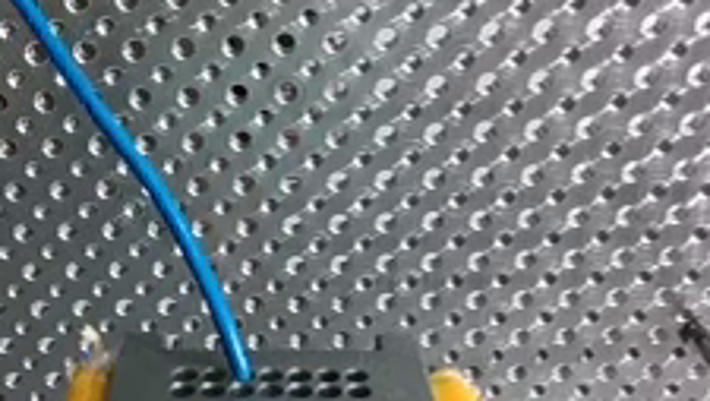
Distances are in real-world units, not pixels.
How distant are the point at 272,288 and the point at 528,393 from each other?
131 millimetres

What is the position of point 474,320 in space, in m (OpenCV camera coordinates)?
(0.054, 0.054, 0.435)

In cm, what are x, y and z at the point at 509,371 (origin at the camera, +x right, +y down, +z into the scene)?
(7.2, 8.0, 45.0)

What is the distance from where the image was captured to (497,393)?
0.46 metres

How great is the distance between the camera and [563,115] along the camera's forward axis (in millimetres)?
394

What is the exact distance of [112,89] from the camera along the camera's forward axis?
0.38m

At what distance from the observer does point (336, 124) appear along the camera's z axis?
0.39 m

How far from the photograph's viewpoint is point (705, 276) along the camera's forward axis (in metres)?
0.43

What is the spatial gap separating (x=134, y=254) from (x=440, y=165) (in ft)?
0.46

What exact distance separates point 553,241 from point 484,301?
0.133ft

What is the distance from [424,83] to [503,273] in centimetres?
9.5

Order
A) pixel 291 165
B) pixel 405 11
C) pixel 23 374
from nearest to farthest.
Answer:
pixel 405 11
pixel 291 165
pixel 23 374

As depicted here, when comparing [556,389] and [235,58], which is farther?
[556,389]

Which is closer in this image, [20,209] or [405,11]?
[405,11]

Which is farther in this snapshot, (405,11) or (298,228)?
(298,228)

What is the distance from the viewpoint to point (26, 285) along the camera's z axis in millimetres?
422

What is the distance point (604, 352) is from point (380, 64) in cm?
17.1

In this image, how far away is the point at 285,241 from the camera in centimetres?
41.6

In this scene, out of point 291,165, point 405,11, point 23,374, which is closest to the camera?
point 405,11

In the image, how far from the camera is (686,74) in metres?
0.39

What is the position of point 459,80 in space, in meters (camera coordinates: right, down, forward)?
(0.041, -0.047, 0.387)

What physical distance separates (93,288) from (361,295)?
0.402 ft

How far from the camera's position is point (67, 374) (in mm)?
444
